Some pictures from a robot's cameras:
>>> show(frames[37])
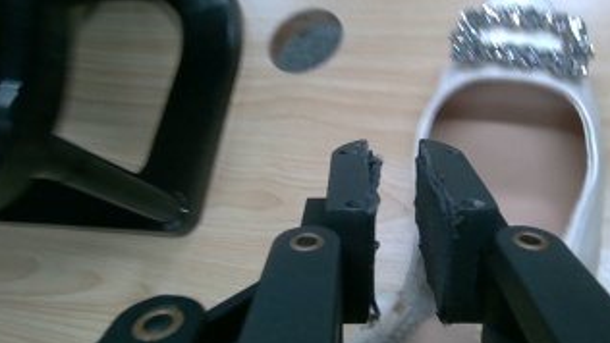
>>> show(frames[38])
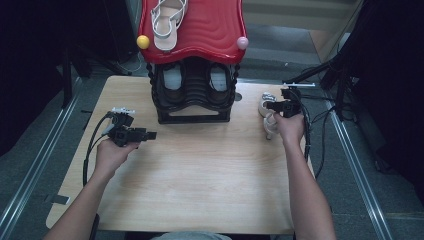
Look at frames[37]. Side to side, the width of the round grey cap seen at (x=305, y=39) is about 49 mm.
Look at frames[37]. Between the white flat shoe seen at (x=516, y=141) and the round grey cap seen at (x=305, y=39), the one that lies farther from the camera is the round grey cap.
